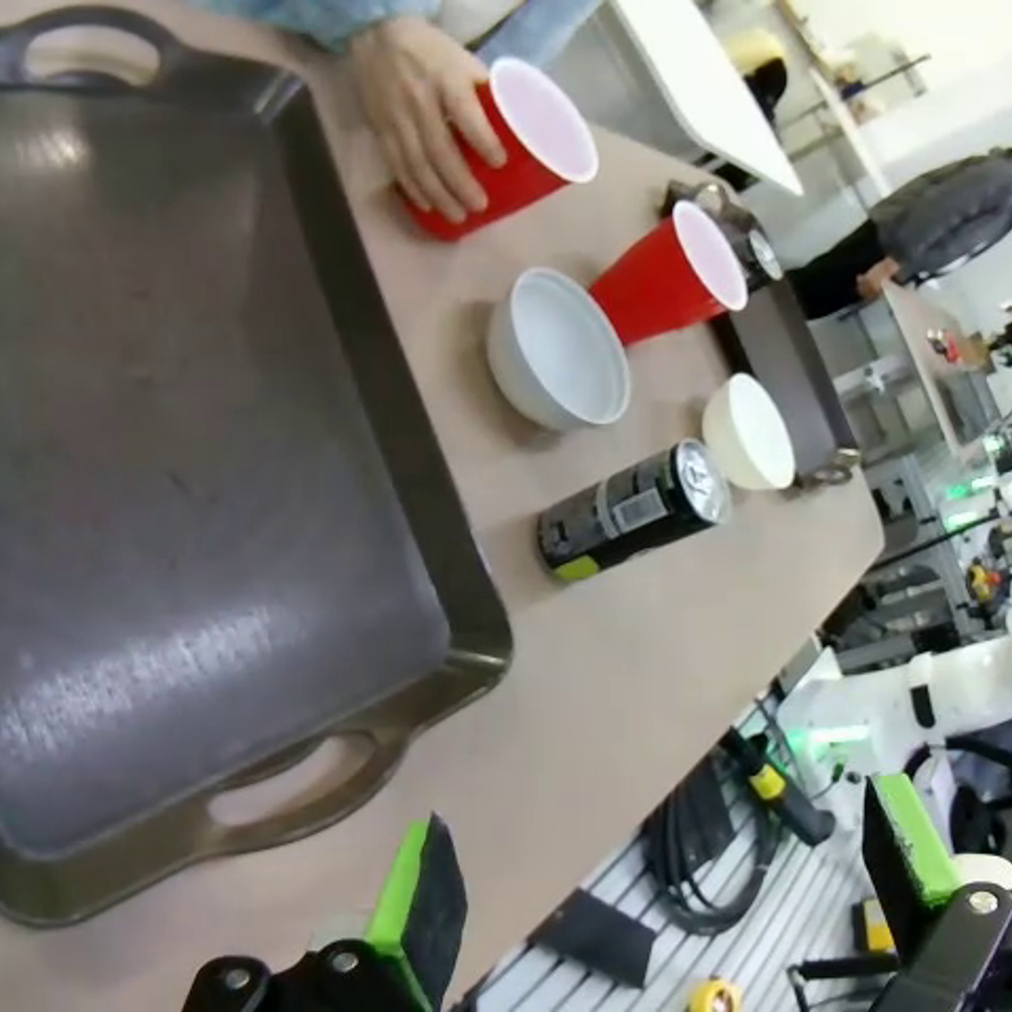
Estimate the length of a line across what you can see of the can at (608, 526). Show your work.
Real span ~ 12.2 cm
Opposite edges: (543, 558), (719, 473)
Span in the image = sqrt((719 - 543)**2 + (558 - 473)**2) = 195 px
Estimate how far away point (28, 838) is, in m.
0.199
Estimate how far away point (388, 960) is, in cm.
8.7
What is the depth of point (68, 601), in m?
0.243
